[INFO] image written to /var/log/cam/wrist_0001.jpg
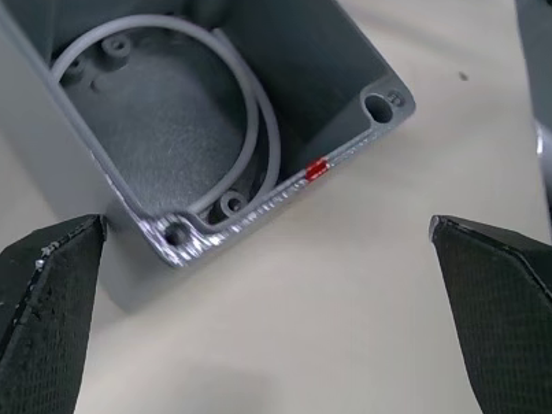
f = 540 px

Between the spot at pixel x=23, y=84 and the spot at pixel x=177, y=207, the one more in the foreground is the spot at pixel x=23, y=84.
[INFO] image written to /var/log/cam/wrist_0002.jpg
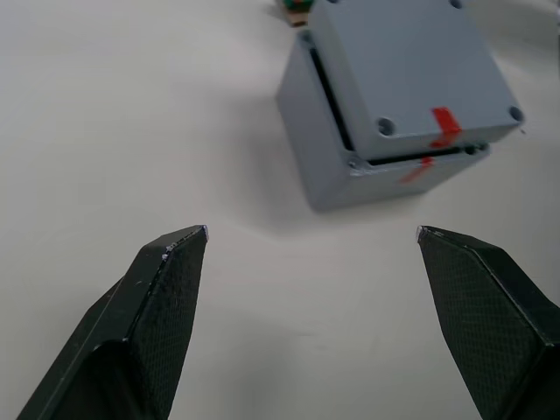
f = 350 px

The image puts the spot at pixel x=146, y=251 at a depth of seventy-four millimetres.
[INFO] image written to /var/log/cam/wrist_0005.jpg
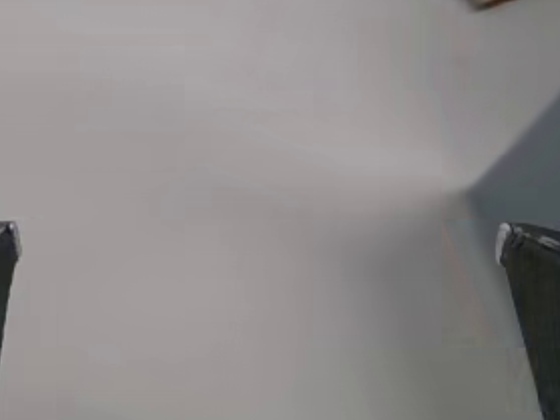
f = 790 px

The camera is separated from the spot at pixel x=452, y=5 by two hundred two millimetres.
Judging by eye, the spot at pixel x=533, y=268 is ninety-eight millimetres from the camera.
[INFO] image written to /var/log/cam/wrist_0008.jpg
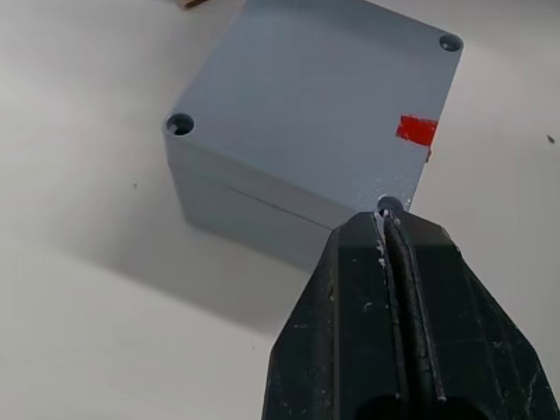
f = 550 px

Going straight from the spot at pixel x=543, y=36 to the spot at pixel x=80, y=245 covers two hundred twenty-seven millimetres.
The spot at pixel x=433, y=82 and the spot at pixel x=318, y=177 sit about fifty-one millimetres from each other.
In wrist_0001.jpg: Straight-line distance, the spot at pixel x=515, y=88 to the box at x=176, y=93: one hundred forty-eight millimetres.
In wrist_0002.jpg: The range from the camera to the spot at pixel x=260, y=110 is one hundred seventy-eight millimetres.
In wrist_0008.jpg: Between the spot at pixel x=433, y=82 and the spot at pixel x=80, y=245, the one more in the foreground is the spot at pixel x=433, y=82.
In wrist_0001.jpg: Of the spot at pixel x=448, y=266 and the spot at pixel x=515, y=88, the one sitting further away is the spot at pixel x=515, y=88.
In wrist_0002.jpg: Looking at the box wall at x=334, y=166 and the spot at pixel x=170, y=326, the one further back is the box wall at x=334, y=166.
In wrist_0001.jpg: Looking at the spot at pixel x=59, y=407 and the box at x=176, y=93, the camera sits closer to the spot at pixel x=59, y=407.
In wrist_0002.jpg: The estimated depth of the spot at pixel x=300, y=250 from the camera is one hundred fifty-six millimetres.
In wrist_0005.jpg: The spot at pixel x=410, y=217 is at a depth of one hundred seventy millimetres.
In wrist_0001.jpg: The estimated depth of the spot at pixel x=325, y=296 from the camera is one hundred forty-seven millimetres.
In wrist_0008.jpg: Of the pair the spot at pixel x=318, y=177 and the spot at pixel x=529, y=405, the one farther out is the spot at pixel x=318, y=177.
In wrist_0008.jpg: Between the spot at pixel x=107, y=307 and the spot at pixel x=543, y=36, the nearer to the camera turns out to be the spot at pixel x=107, y=307.
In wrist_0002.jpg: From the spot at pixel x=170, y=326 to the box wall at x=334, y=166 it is ninety-two millimetres.
